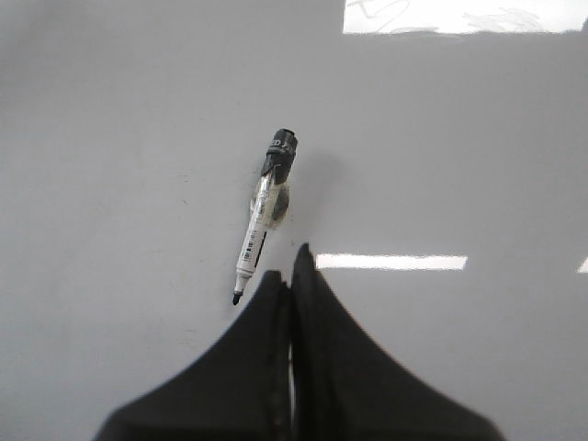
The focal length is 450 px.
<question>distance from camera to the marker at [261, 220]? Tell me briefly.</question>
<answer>About 34.0 cm from the camera.</answer>
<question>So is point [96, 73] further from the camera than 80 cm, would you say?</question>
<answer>No</answer>
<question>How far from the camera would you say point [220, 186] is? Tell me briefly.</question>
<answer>The camera is 36.9 cm from point [220, 186].</answer>
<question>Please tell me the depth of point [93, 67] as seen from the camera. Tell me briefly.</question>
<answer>Estimated at 38.8 cm.</answer>
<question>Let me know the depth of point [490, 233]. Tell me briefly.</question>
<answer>It's roughly 36.2 cm from the lens.</answer>
